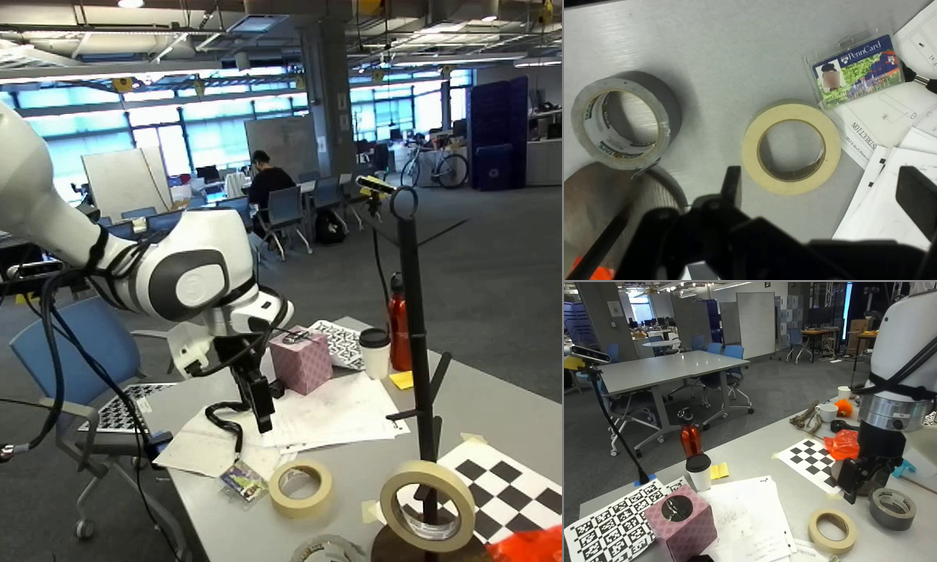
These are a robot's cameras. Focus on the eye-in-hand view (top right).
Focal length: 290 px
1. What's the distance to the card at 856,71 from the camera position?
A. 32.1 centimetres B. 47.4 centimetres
A. 32.1 centimetres
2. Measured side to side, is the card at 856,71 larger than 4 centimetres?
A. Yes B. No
A. Yes
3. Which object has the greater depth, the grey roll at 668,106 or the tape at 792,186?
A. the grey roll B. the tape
B. the tape
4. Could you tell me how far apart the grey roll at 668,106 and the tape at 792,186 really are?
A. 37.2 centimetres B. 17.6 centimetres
B. 17.6 centimetres
